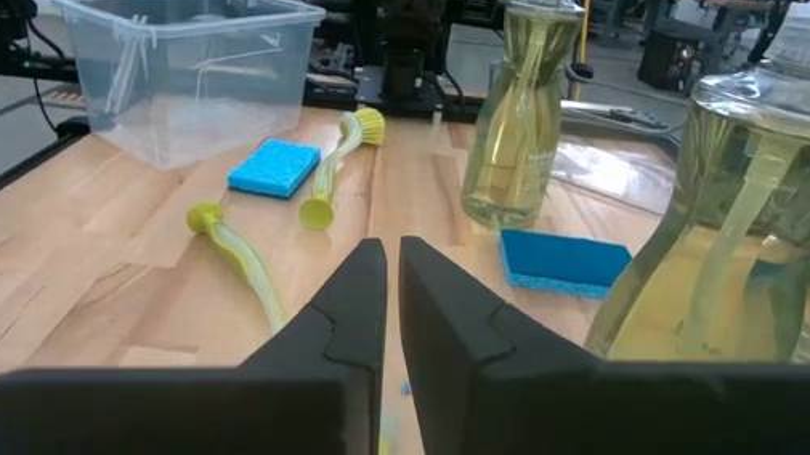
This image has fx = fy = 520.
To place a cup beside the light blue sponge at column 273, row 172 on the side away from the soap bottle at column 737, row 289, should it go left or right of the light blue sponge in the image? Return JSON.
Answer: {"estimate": "left"}
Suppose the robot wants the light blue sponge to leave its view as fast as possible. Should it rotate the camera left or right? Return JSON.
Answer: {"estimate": "right"}
